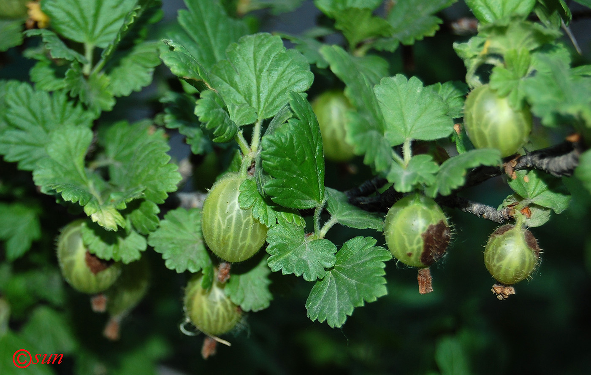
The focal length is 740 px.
Query: How far is the green leaf @ (365, 113) from where the picture was taken?
Result: 14.7 centimetres.
Query: What's the depth to the unripe gooseberry @ (230, 222)?
Result: 16.2 centimetres.
Query: How far is the green leaf @ (365, 113) to the unripe gooseberry @ (230, 222)?
Result: 3.9 centimetres.
